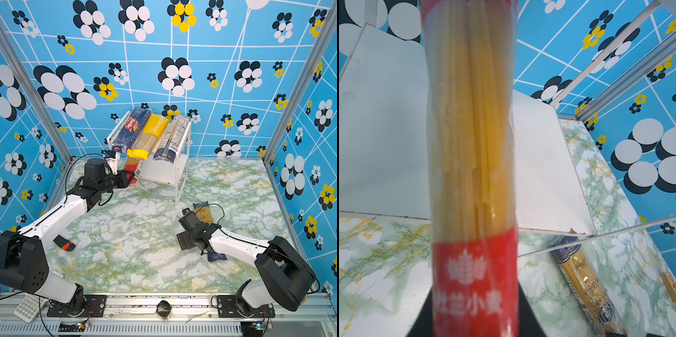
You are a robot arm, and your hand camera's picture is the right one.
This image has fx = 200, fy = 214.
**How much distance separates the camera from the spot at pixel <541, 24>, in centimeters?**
40.8 centimeters

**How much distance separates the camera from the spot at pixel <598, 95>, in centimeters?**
76.0 centimeters

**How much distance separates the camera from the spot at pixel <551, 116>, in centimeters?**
32.3 centimeters

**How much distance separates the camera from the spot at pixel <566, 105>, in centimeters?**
74.0 centimeters

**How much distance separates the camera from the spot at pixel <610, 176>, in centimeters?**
71.0 centimeters

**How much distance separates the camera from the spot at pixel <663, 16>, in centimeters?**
53.7 centimeters

